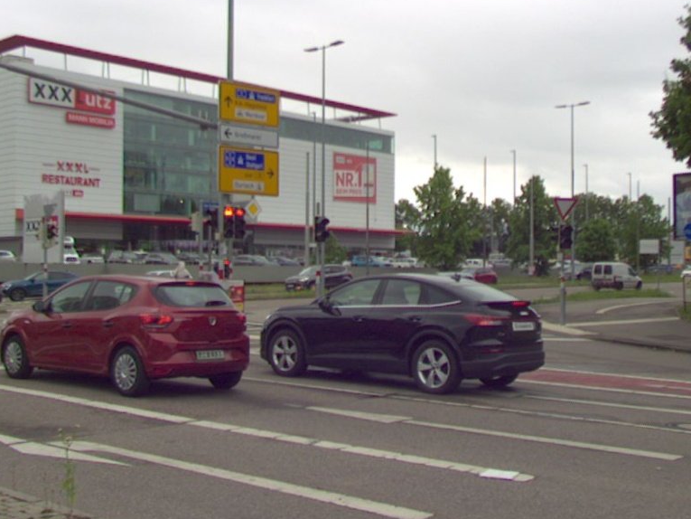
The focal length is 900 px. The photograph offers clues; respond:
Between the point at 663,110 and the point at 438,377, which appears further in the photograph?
the point at 663,110

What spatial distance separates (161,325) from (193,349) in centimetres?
48

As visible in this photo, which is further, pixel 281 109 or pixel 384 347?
pixel 281 109

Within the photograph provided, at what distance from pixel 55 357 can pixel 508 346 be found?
19.6ft

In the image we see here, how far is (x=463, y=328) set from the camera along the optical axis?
11783 millimetres

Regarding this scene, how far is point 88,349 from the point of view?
11432mm

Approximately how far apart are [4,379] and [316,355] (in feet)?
14.4

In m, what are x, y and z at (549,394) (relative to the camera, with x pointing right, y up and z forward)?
(2.79, -1.79, 12.34)

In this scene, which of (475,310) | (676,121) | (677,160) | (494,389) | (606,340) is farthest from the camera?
(677,160)

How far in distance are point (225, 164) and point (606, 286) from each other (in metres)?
34.8

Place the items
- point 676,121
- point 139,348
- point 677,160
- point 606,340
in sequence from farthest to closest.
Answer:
point 677,160, point 676,121, point 606,340, point 139,348

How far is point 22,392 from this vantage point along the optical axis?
36.6 ft

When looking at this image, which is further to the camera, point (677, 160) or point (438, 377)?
point (677, 160)

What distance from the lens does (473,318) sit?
38.6ft

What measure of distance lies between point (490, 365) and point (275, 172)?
13480 millimetres

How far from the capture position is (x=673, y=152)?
28.1 metres

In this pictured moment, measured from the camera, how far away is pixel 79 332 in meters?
11.5

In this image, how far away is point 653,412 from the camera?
1065 cm

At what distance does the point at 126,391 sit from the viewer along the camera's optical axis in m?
10.9

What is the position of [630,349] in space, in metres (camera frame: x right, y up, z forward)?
(6.62, -2.02, 20.97)

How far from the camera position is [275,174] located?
24.2 meters

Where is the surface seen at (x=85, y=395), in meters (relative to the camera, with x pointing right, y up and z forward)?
(-3.18, -1.62, 11.06)

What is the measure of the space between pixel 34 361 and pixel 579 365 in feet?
30.8
